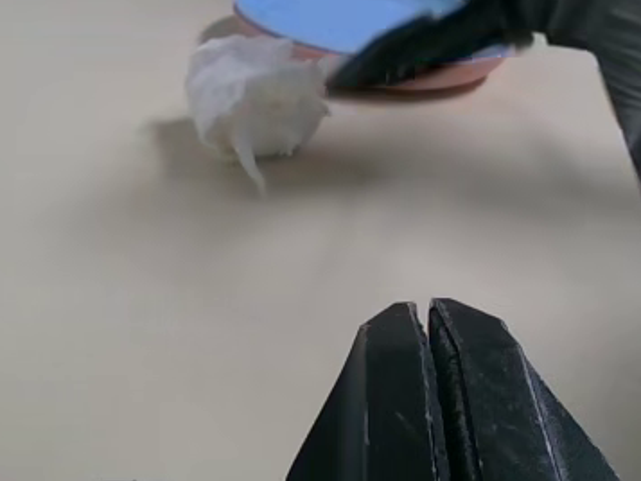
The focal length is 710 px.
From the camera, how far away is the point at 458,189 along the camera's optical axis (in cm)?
33.7

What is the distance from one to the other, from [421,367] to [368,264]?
203mm

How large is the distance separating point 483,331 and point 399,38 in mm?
264

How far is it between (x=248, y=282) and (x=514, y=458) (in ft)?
0.672

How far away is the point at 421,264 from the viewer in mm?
281

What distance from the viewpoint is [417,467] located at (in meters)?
0.061

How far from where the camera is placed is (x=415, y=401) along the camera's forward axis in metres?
0.070

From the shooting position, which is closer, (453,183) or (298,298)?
(298,298)

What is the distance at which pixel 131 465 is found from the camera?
7.37 inches

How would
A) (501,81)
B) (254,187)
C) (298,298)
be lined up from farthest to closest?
1. (501,81)
2. (254,187)
3. (298,298)

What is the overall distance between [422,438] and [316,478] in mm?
10

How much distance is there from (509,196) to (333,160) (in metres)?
0.087

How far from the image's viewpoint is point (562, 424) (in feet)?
0.227

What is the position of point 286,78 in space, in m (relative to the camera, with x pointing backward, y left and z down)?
(-0.316, 0.015, -0.071)

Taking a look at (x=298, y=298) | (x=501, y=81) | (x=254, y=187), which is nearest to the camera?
(x=298, y=298)

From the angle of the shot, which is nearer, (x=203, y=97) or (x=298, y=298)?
(x=298, y=298)

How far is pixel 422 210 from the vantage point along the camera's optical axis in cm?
31.7

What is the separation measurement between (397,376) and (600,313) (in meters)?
0.218

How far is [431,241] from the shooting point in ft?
0.972

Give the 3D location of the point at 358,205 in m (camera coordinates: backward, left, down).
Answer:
(-0.317, -0.017, -0.015)

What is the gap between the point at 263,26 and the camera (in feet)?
1.402

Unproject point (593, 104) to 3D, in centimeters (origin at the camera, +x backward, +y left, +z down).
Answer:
(-46.1, -18.1, -9.0)
